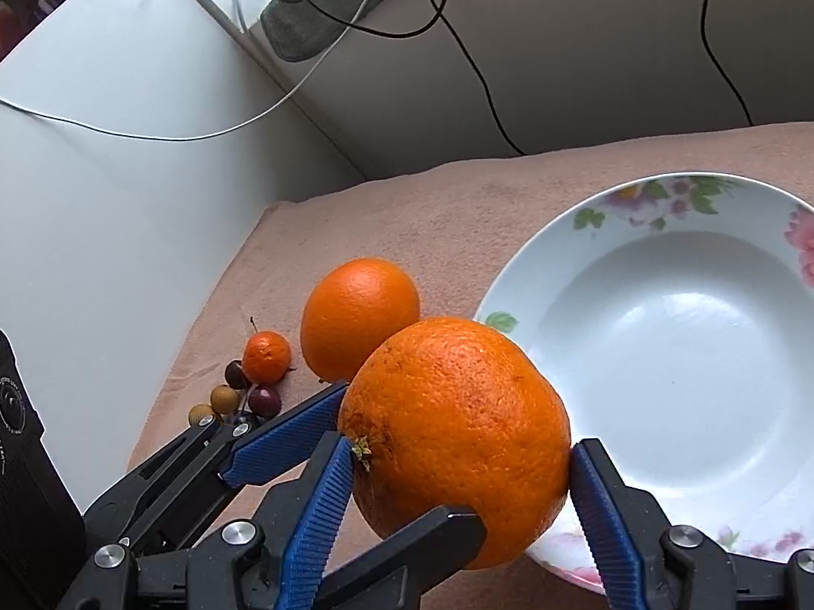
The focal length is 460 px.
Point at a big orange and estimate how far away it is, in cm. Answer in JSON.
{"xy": [451, 416], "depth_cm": 10.6}
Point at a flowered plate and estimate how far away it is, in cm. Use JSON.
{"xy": [704, 322], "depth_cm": 17.7}
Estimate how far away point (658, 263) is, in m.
0.196
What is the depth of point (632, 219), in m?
0.201
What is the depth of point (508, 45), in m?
0.360
